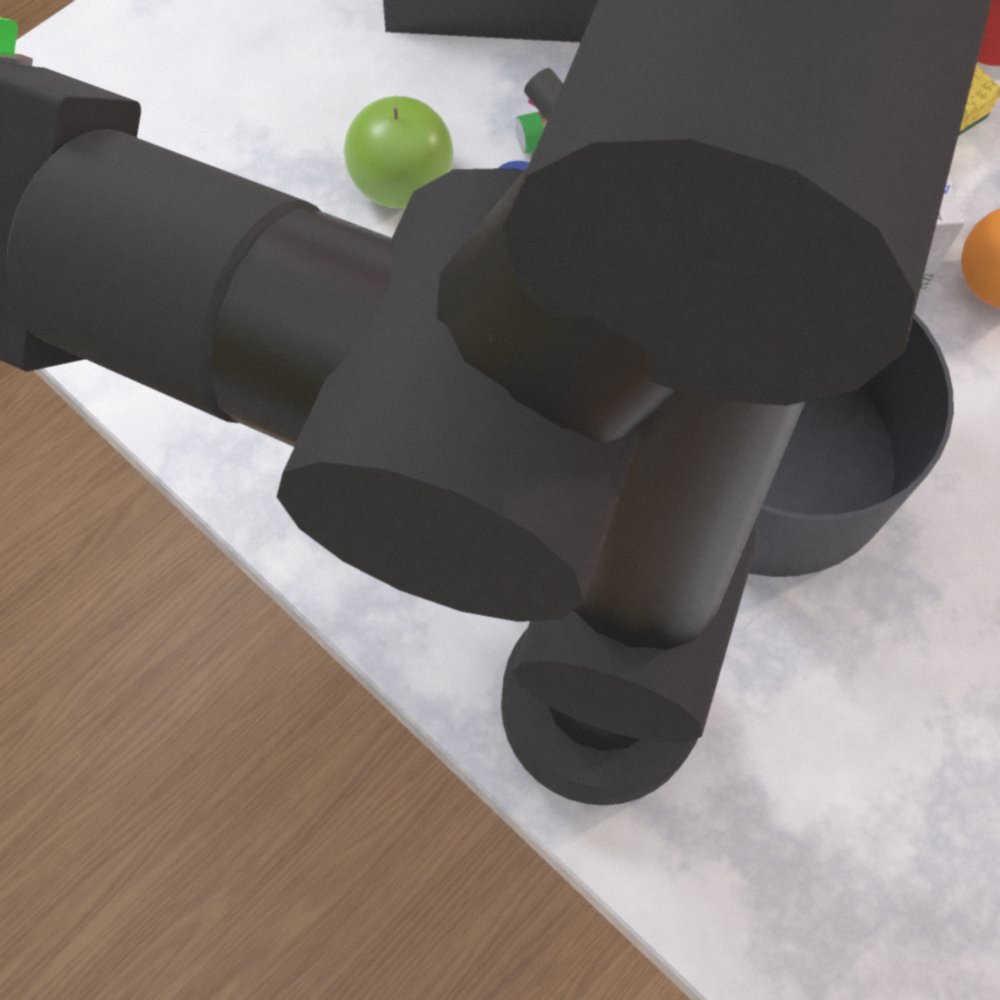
* **the point at (175, 260) rearward offset from the point at (858, 361):** 3.1in
* **Distance (the point at (858, 361), the point at (104, 245)):** 8.2in
* **which nearer the point at (604, 766) vs the point at (104, 245):** the point at (104, 245)
* **the point at (934, 278) to the point at (175, 260) dist:** 25.6in
* **closer to viewer the point at (224, 247) vs the point at (934, 278):** the point at (224, 247)
* **3D distance between the point at (839, 580) and the point at (224, 247):** 20.7in
* **distance from camera to the point at (839, 580):** 30.3in
